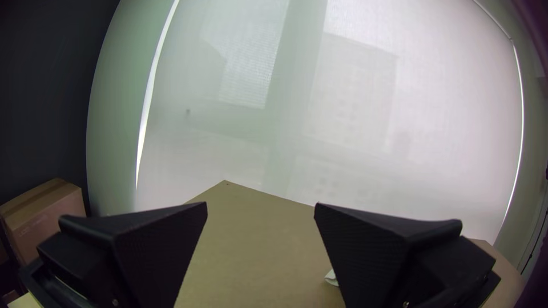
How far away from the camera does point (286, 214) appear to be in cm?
46.8

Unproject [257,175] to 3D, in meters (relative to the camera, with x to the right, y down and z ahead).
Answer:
(-0.011, 0.058, 0.600)

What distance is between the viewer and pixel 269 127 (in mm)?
579

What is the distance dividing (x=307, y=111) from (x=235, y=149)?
0.811 feet

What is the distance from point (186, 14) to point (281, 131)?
24.43 inches

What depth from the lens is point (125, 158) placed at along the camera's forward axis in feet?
2.417

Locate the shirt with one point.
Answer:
[331,277]

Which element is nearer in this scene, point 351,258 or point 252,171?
point 351,258

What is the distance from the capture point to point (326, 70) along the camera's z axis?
524mm

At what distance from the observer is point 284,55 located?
21.46 inches

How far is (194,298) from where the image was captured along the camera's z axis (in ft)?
0.577

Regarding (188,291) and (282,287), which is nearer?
(188,291)

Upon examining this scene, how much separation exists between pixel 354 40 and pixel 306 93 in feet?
0.806

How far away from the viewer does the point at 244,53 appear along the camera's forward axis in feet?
1.874

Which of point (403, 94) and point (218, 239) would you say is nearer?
point (218, 239)

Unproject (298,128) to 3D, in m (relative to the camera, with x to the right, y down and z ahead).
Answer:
(0.106, -0.082, 0.561)

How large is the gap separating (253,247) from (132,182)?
2.316 feet

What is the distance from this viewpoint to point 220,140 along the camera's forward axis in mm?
617
